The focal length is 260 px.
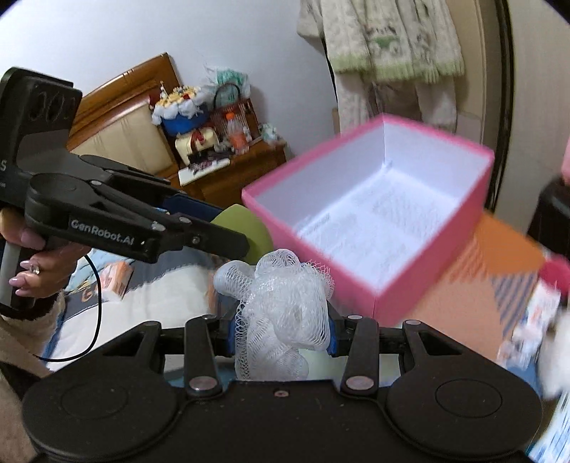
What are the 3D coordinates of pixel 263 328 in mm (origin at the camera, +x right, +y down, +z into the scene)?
(-8, 34, 111)

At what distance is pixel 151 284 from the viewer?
746 millimetres

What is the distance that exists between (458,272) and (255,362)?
0.289m

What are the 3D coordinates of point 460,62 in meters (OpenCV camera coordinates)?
(0.638, -0.667, 0.601)

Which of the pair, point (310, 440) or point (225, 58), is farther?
point (225, 58)

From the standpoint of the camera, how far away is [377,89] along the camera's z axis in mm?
1131

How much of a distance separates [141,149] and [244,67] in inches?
24.37

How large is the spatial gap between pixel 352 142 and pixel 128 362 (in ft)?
1.297

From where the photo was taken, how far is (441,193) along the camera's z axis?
35.5 cm

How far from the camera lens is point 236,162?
38.58 inches

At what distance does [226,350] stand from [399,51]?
3.036 feet

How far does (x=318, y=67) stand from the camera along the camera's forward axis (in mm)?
1165

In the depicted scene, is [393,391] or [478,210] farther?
[478,210]

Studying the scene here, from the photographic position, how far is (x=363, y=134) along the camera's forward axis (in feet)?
1.224

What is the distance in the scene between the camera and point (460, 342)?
224mm

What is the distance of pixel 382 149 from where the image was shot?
1.339 feet

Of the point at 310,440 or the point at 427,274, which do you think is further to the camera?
the point at 427,274

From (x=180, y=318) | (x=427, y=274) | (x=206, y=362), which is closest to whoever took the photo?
(x=206, y=362)

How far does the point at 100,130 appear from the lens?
2.957ft

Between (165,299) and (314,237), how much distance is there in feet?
1.681

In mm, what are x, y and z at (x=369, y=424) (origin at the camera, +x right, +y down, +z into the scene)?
(18, 36, 44)

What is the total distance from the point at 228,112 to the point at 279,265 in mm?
1135

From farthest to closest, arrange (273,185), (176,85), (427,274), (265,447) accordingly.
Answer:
(176,85) → (273,185) → (427,274) → (265,447)
